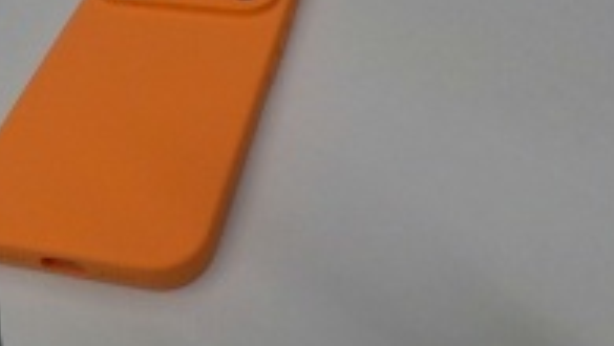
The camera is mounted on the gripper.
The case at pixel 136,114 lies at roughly 8 inches from the camera.
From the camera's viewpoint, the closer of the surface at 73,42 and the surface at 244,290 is the surface at 244,290.
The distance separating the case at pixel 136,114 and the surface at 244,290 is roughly 3 inches.
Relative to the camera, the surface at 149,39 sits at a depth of 9 inches.
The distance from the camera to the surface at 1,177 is 8 inches.
